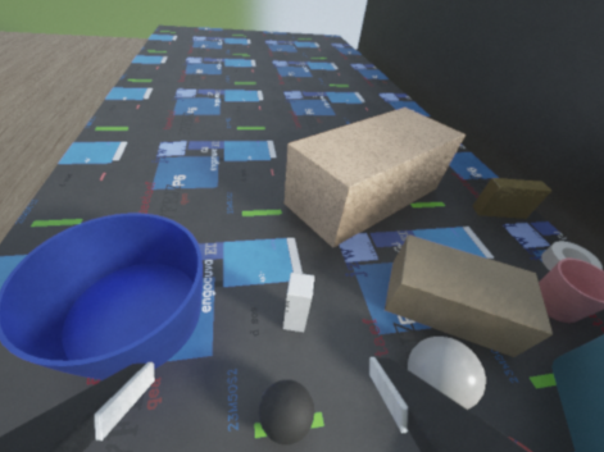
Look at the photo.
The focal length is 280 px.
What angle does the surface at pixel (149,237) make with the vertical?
10°
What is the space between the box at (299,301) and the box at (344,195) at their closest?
10.0 cm
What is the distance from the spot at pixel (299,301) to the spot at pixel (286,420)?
8.7 cm
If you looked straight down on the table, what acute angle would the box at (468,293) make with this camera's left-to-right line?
20°
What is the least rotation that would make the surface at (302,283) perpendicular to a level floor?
90°
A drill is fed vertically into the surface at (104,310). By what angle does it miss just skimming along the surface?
90°
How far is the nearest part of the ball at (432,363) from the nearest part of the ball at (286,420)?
8.5 cm
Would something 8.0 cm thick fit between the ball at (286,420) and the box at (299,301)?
No
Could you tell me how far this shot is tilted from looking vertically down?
47°
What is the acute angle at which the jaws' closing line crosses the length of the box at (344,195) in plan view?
36°
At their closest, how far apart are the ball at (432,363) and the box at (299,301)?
9.4 cm
